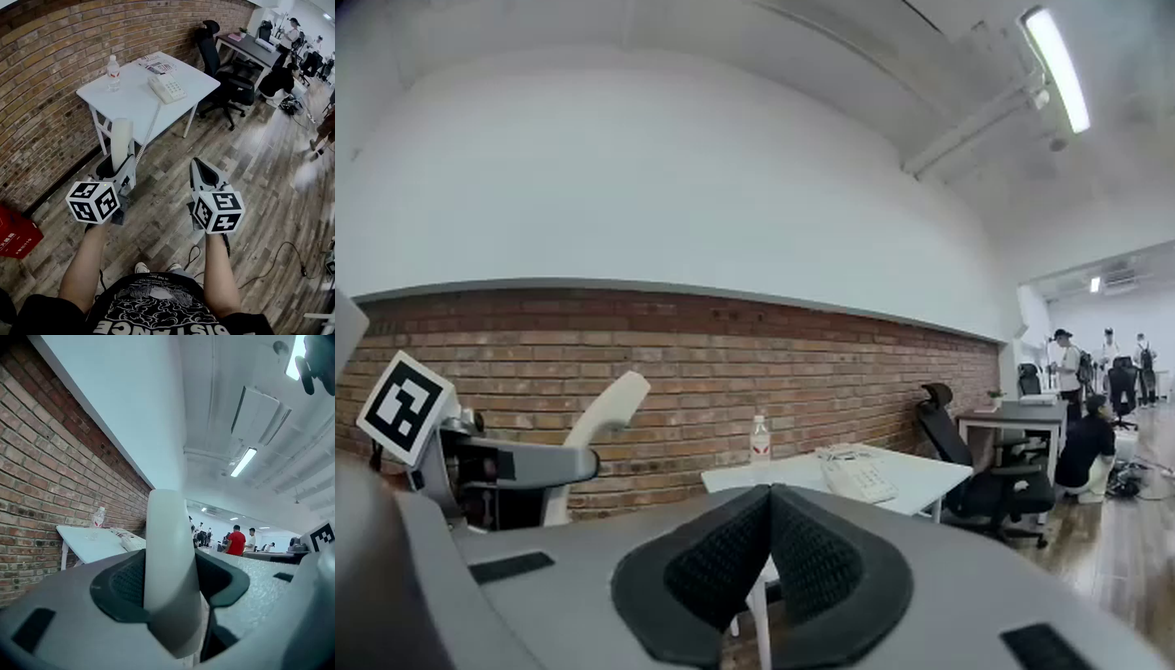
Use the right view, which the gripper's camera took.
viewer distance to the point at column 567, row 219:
721 mm.
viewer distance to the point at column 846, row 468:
654 mm.
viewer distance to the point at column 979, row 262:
1995 mm.
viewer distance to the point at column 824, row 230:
1144 mm.
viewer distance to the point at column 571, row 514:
643 mm.
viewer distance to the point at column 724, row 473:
829 mm.
